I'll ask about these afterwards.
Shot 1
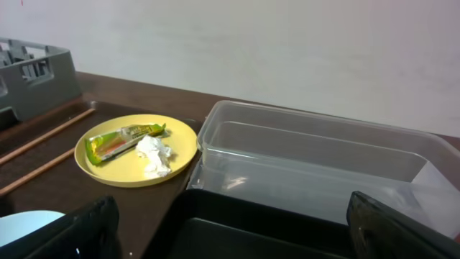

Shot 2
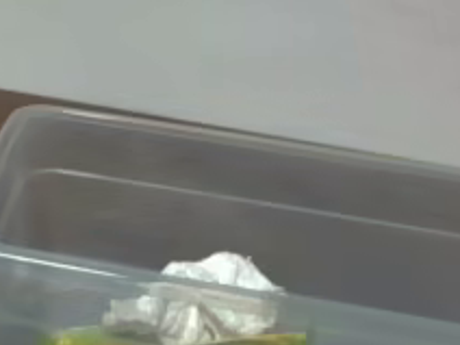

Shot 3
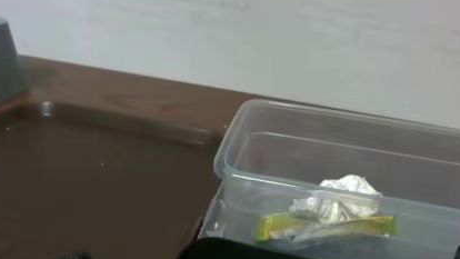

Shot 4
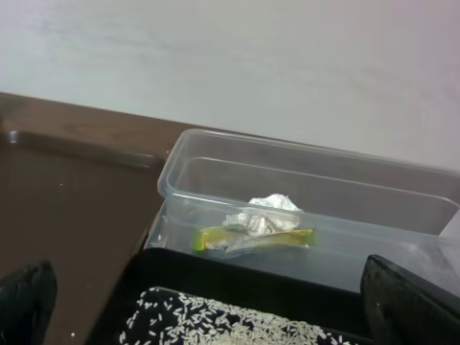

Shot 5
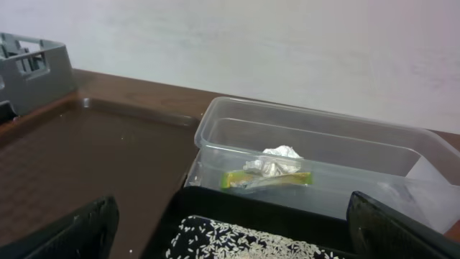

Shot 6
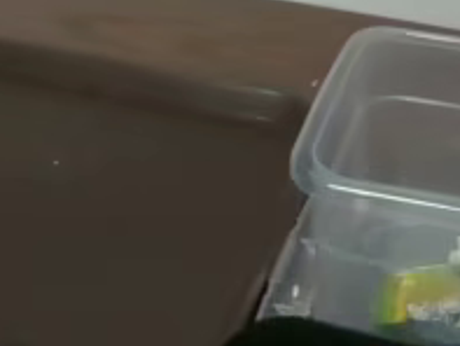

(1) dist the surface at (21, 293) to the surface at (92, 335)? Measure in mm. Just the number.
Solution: 41
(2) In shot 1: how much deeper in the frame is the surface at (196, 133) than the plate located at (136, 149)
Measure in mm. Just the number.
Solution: 90
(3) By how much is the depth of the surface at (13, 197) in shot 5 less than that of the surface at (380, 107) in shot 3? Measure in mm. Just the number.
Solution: 275
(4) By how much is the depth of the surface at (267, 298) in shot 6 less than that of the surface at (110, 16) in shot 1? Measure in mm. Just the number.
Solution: 265
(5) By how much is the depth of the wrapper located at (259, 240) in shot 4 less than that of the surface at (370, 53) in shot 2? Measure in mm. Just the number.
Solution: 281
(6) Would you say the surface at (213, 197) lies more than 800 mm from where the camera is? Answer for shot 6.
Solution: no
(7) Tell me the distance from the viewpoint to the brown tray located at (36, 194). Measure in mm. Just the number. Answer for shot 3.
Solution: 365
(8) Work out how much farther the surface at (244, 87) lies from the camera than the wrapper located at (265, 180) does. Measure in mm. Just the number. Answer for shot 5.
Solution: 287
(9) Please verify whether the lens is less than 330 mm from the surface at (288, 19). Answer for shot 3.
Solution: no
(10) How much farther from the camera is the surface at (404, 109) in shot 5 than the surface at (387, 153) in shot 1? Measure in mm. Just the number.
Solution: 187
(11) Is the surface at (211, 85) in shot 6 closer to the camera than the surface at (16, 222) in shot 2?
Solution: no
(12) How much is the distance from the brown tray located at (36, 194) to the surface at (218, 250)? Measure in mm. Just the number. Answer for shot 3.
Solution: 208
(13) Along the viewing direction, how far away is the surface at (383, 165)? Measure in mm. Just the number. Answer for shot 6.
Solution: 350
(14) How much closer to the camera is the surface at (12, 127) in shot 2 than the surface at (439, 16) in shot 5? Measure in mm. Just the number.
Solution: 134
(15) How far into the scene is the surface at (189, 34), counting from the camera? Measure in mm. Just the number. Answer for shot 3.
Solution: 593
